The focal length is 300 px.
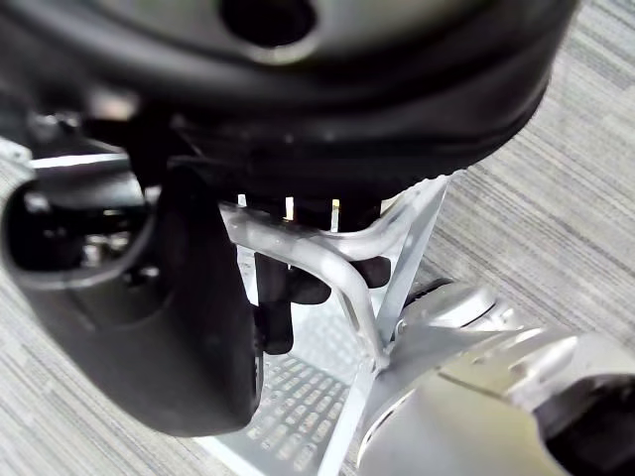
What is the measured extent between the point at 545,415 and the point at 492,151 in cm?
7.5

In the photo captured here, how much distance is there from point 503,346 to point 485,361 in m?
0.011

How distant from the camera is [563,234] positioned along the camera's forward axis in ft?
1.876

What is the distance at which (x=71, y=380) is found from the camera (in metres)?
0.837

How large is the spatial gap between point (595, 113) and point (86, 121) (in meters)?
0.783

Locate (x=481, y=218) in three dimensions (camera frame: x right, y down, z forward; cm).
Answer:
(31.8, -4.6, 60.1)

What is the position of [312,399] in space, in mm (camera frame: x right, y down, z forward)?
(-11, 152, 288)

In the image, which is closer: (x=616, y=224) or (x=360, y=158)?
(x=360, y=158)

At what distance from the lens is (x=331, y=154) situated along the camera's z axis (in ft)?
0.177

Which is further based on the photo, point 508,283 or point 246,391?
point 508,283

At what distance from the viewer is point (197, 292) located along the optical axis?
0.179 ft

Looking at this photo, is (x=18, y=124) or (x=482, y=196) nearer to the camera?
(x=18, y=124)

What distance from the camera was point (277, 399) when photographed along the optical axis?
0.913ft

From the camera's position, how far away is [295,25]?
3.8 cm

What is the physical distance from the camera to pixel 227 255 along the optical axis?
0.212 feet

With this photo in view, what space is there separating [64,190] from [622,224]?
78.3cm

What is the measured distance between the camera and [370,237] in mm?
92

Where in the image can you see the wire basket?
(303, 251)
